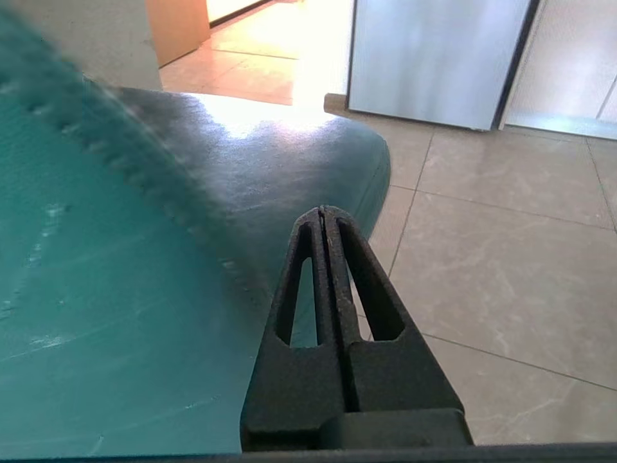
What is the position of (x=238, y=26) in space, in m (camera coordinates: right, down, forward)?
(-0.543, -1.584, 3.174)

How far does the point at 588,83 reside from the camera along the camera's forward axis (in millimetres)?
1620

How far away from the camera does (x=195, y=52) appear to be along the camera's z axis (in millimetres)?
2666

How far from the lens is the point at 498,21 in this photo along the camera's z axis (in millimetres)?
1523

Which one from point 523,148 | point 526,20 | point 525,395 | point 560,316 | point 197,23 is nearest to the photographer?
point 525,395

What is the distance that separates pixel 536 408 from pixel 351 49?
150.5 centimetres

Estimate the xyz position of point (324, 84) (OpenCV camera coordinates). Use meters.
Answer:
(0.087, -0.790, 2.233)

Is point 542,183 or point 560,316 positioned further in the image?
point 542,183

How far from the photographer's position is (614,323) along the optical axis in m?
1.024

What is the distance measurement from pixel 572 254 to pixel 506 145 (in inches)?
26.32

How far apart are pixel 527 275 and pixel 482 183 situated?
458 millimetres

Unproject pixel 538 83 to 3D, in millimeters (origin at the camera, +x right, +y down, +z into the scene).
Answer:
(921, -591, 1676)

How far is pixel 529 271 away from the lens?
1164 millimetres

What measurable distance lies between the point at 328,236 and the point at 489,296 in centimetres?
109.2

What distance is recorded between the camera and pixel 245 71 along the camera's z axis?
2.405 metres

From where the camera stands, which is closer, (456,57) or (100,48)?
(100,48)

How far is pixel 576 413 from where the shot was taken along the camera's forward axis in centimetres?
84.2

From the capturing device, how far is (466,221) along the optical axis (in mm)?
1333

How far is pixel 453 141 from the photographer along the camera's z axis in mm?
1748

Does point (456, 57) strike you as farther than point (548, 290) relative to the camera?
Yes

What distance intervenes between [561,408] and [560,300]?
322 millimetres

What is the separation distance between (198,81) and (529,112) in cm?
163.6

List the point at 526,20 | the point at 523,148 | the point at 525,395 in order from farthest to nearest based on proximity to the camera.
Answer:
the point at 523,148 > the point at 526,20 > the point at 525,395
